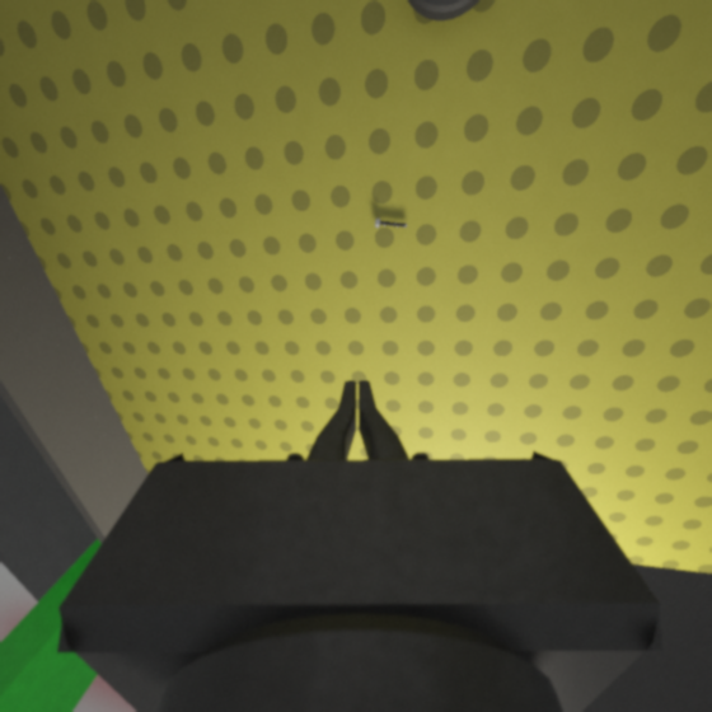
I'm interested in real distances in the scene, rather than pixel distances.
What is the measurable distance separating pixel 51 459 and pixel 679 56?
0.906 m

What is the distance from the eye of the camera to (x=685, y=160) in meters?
0.310

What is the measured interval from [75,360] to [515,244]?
2.279ft

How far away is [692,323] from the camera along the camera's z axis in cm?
37.1

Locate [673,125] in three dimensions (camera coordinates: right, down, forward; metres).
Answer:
(0.289, -0.210, 0.300)

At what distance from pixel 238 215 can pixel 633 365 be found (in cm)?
52.4

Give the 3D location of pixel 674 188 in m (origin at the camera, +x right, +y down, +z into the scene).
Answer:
(0.310, -0.163, 0.320)

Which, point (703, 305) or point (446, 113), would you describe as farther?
point (703, 305)

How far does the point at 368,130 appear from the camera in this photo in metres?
0.348

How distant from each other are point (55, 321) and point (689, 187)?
0.838m

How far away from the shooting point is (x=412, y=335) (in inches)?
17.43

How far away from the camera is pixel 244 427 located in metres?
0.585

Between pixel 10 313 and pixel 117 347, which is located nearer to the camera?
pixel 10 313

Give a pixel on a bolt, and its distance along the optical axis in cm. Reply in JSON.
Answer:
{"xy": [388, 224], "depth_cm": 37.9}

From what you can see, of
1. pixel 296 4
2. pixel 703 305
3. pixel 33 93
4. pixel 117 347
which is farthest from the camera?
pixel 117 347

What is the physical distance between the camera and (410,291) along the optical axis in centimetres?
41.7

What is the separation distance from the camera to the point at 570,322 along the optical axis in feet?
1.298

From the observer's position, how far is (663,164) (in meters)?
0.314
